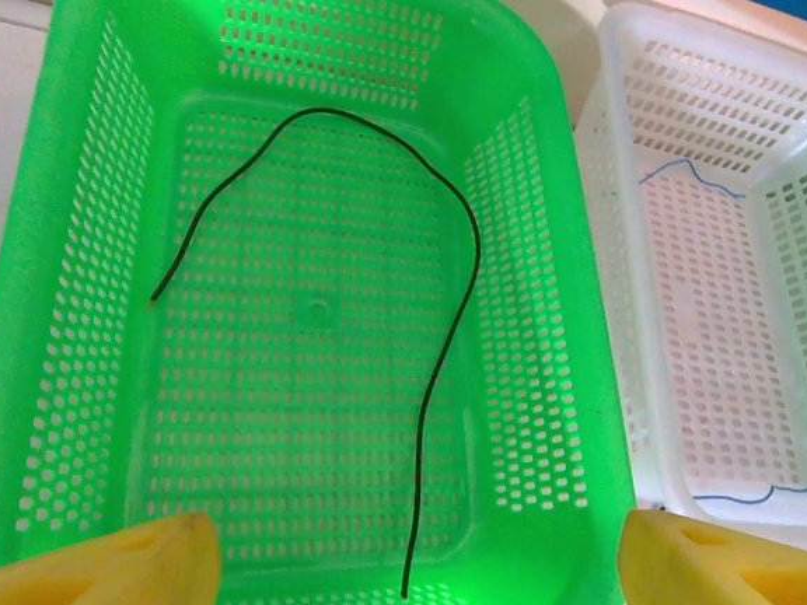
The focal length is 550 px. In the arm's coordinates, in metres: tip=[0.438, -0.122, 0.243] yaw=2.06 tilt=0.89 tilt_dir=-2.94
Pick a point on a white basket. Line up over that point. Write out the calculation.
White basket: at (732, 293)
Where the gripper would land: (279, 555)
Offset right in the image ~ 0.346 m
Offset up in the image ~ 0.199 m
Image right, in the arm's axes = (cos(yaw), sin(yaw)) = (cos(2.06), sin(2.06)) = (-0.470, 0.883)
Image up, in the arm's axes = (-sin(yaw), cos(yaw)) = (-0.883, -0.470)
Move = offset right * image right + offset up * image up = 0.346 * (-0.470, 0.883) + 0.199 * (-0.883, -0.470) = (-0.338, 0.212) m
Target = tip + move = (0.438, -0.122) + (-0.338, 0.212) = (0.100, 0.090) m
Distance to move = sqrt((-0.338)**2 + 0.212**2) = 0.399 m
Lined up already (within 0.02 m)? 0.399 >= 0.02, so no
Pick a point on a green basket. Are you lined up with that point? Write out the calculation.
Green basket: at (251, 399)
Where the gripper would land: (279, 555)
Offset right in the image ~ -0.023 m
Offset up in the image ~ 0.081 m
Image right, in the arm's axes = (cos(yaw), sin(yaw)) = (cos(2.06), sin(2.06)) = (-0.470, 0.883)
Image up, in the arm's axes = (-sin(yaw), cos(yaw)) = (-0.883, -0.470)
Move = offset right * image right + offset up * image up = -0.023 * (-0.470, 0.883) + 0.081 * (-0.883, -0.470) = (-0.061, -0.058) m
Target = tip + move = (0.438, -0.122) + (-0.061, -0.058) = (0.377, -0.180) m
Distance to move = sqrt((-0.061)**2 + (-0.058)**2) = 0.084 m
Lined up (within 0.02 m)? 0.084 >= 0.02, so no
